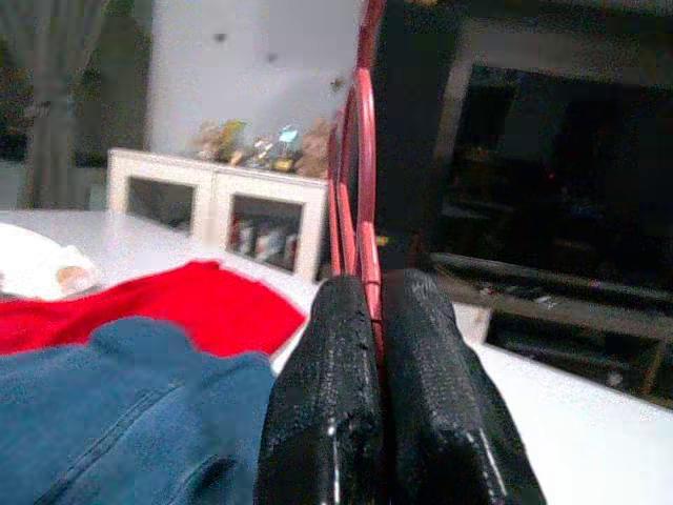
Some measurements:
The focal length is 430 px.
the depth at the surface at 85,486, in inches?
7.5 inches

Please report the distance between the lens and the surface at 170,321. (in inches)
19.6 inches

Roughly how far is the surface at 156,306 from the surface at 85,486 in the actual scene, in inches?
13.7 inches

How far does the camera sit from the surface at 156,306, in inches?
20.4 inches

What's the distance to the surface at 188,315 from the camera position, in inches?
20.3 inches

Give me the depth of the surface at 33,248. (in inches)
24.1 inches

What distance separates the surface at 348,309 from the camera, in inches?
3.0 inches

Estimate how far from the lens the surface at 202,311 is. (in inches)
20.9 inches

